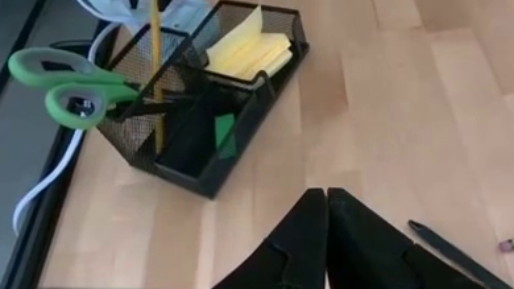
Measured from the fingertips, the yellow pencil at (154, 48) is 31 centimeters away.
